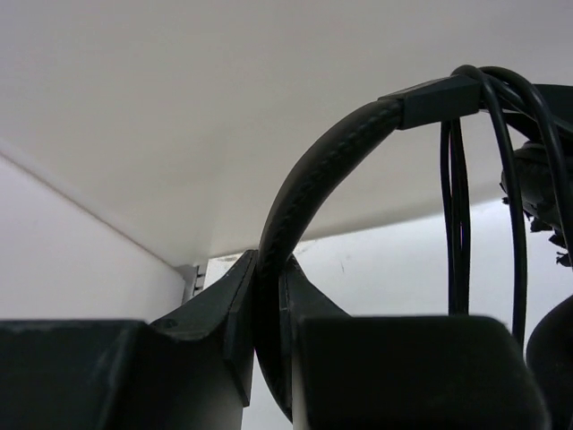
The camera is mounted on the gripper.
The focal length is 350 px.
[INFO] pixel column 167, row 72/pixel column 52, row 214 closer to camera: pixel column 167, row 72
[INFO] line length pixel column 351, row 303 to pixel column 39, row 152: 51.2 centimeters
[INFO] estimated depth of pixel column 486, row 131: 43.9 centimeters
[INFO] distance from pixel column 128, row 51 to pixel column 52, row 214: 34.4 centimeters
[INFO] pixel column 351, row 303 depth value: 54.5 centimeters
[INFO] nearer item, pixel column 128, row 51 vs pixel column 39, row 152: pixel column 128, row 51
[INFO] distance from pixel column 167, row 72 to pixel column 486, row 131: 39.1 centimeters
